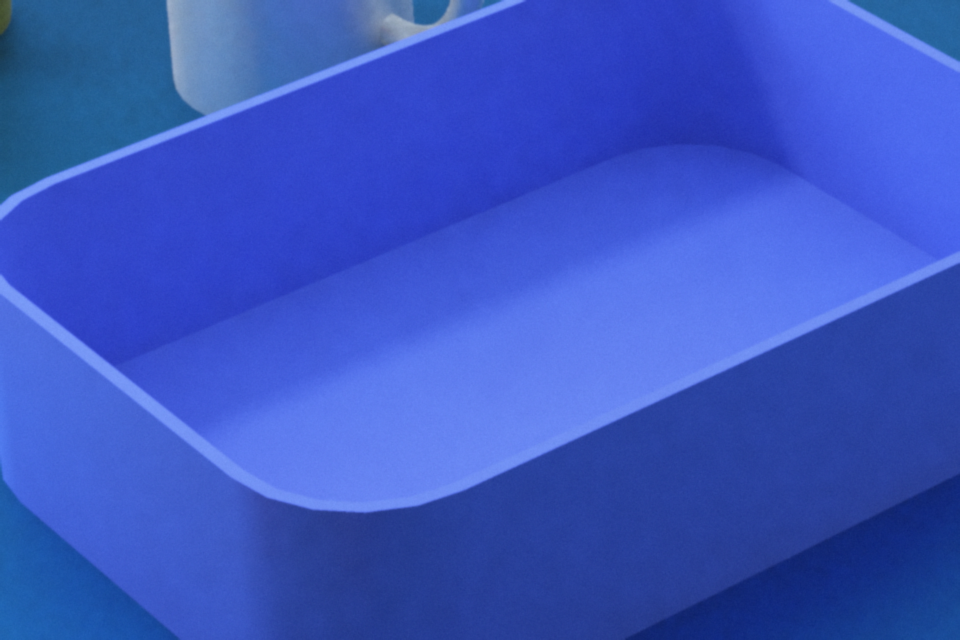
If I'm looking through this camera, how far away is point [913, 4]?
around 130.7 centimetres
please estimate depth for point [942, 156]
around 115.0 centimetres
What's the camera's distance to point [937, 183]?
around 115.7 centimetres
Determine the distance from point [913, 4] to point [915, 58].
around 16.6 centimetres
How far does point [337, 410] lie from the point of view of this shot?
around 111.5 centimetres
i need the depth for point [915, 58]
around 114.4 centimetres
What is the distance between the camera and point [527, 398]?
around 111.6 centimetres
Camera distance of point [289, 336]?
around 114.7 centimetres
